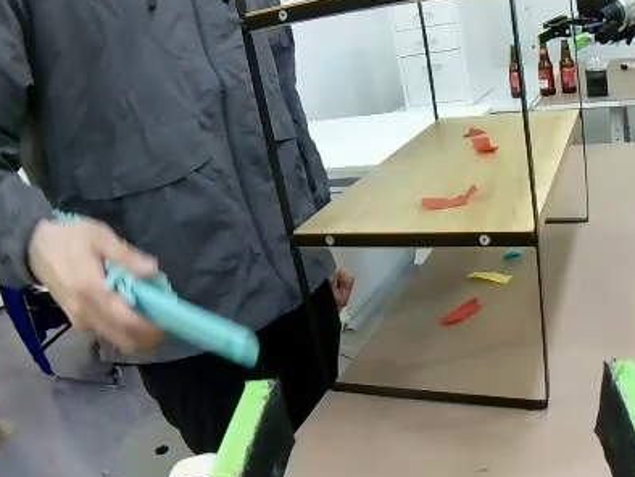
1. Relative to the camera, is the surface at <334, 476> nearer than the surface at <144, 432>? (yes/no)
Yes.
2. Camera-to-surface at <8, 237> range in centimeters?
The surface at <8, 237> sits about 45.7 centimeters away.
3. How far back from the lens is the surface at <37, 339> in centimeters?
I'd estimate 230.6 centimeters.
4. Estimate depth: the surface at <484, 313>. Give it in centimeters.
60.3 centimeters or so.
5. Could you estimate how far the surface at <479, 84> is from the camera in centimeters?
Roughly 280.6 centimeters.
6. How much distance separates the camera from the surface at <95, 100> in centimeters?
The camera is 55.1 centimeters from the surface at <95, 100>.
